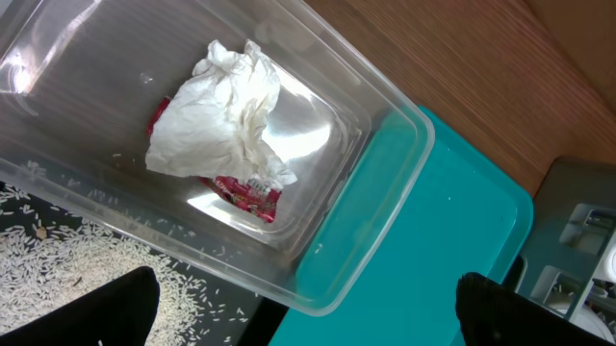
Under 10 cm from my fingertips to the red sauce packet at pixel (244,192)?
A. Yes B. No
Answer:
B.
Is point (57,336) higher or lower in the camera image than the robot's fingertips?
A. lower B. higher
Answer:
A.
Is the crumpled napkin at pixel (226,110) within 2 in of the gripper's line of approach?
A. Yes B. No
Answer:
B.
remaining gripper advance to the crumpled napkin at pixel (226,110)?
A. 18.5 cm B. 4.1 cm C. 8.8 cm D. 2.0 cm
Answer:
A.
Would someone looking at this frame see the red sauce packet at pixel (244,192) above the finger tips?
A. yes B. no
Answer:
A.
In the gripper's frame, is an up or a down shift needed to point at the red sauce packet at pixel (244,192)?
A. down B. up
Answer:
A.
